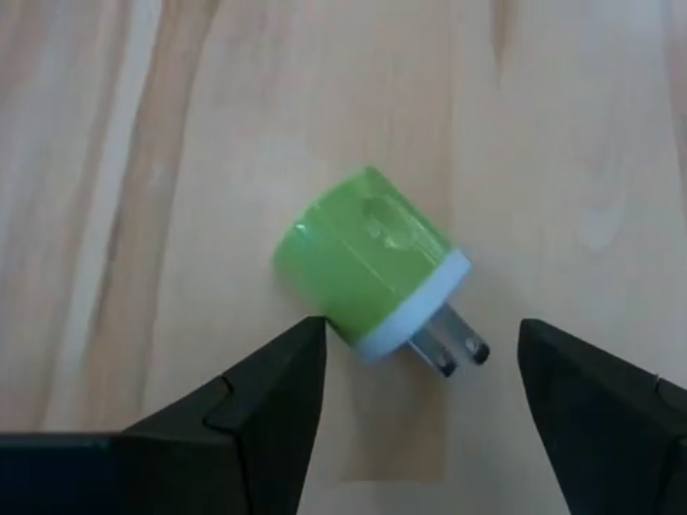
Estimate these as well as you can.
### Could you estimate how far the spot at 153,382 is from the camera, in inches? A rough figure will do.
The spot at 153,382 sits about 4 inches away.

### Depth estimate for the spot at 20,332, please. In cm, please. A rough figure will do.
11 centimeters from the camera.

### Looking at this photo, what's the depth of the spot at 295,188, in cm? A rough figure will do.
That's 13 centimeters.

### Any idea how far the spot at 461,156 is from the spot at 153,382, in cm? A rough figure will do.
That's roughly 11 centimeters.

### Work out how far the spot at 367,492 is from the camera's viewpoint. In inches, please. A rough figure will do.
5 inches, roughly.

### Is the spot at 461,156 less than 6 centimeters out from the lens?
no

